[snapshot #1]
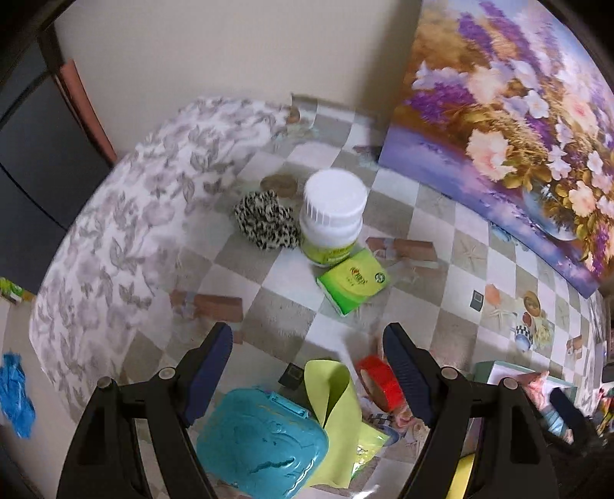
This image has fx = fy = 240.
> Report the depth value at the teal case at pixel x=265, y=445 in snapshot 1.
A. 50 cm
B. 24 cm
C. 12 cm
C. 12 cm
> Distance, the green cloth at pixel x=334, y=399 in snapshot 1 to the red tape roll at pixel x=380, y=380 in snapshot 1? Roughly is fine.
5 cm.
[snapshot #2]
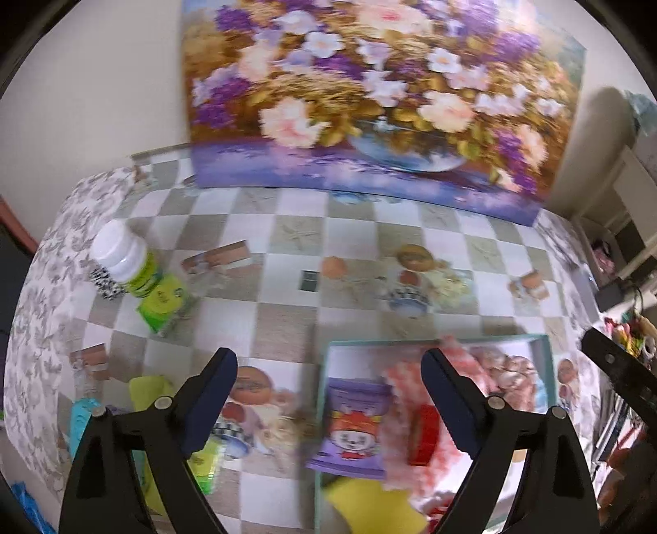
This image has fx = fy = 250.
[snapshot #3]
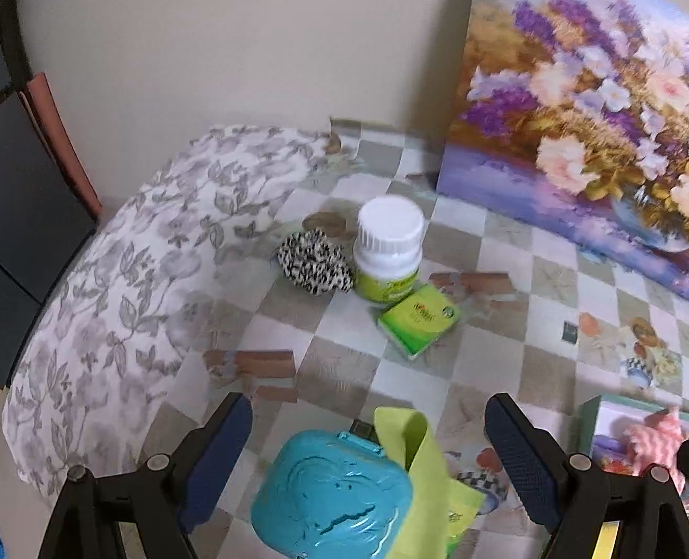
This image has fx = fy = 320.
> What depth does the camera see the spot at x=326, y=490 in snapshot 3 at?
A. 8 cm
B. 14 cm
B. 14 cm
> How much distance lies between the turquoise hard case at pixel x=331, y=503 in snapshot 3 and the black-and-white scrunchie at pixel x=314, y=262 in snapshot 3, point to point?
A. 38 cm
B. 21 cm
B. 21 cm
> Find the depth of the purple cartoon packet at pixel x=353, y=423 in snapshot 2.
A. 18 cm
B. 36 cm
A. 18 cm
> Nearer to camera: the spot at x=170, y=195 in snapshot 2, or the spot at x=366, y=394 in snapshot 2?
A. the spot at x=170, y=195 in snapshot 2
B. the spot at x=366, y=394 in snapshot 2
B. the spot at x=366, y=394 in snapshot 2
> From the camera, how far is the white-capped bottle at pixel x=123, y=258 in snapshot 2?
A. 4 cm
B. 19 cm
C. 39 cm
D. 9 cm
B. 19 cm
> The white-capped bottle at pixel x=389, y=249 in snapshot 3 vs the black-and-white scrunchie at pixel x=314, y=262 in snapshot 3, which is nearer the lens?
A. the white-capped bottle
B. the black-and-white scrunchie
A. the white-capped bottle
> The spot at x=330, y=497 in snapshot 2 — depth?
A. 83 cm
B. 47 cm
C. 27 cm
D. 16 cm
D. 16 cm
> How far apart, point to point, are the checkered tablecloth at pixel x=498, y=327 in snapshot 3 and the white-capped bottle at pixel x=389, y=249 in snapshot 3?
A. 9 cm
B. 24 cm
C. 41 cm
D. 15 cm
D. 15 cm
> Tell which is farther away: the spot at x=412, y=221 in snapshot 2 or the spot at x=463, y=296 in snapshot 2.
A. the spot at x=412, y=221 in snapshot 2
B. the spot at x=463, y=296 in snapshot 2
A. the spot at x=412, y=221 in snapshot 2
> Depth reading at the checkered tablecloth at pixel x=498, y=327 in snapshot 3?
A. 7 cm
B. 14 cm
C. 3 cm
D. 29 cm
D. 29 cm
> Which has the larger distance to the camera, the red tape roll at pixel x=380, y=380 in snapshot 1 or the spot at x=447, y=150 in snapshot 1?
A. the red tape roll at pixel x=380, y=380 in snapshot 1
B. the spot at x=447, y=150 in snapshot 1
B. the spot at x=447, y=150 in snapshot 1
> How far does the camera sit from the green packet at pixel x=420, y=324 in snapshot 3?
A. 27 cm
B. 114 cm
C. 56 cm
A. 27 cm
